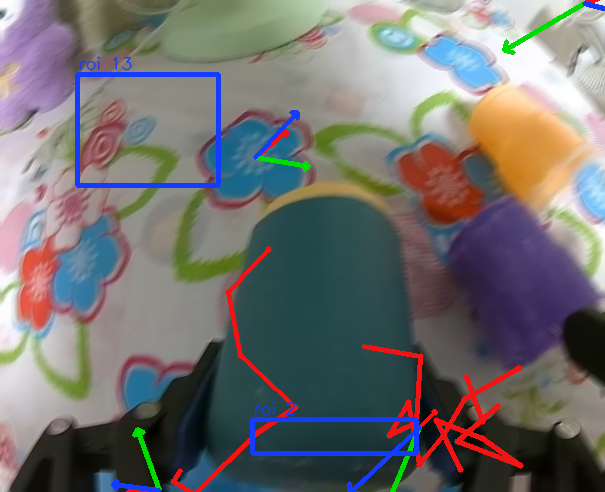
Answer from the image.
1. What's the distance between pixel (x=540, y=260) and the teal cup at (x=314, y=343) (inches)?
That's roughly 4.2 inches.
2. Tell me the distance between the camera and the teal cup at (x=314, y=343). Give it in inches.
Roughly 3.3 inches.
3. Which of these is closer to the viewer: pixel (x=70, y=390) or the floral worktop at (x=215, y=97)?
Pixel (x=70, y=390) is closer to the camera.
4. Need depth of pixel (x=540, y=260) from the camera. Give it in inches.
Approximately 4.4 inches.
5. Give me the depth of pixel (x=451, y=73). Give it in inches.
Roughly 9.2 inches from the viewpoint.
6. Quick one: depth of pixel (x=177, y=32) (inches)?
Somewhere near 9.7 inches.
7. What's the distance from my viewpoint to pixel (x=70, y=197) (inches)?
8.0 inches from the camera.
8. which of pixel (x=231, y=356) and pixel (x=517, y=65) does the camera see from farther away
pixel (x=517, y=65)
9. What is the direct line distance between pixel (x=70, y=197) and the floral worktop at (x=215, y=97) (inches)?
My estimate is 5.5 inches.
